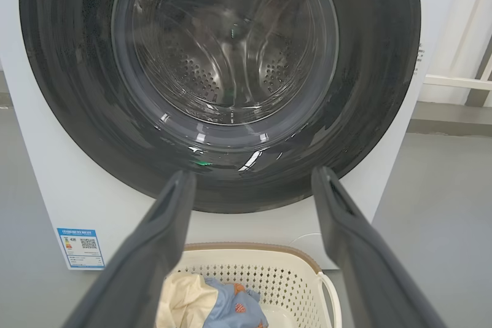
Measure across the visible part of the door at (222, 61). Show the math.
True size ≈ 46.1 cm
Edges: (29, 61), (415, 61)
Apparent size = 415 - 29 = 386 px
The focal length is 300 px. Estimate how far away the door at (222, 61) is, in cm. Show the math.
Distance = focal length × true size / apparent size = 300 × 46.1 / 386 = 35.8 cm
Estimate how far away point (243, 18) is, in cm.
41.9
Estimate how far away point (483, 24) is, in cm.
117.5
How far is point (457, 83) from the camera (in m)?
1.267
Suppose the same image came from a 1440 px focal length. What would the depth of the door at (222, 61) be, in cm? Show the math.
Distance = focal length × true size / apparent size = 1440 × 46.1 / 386 = 172.0 cm
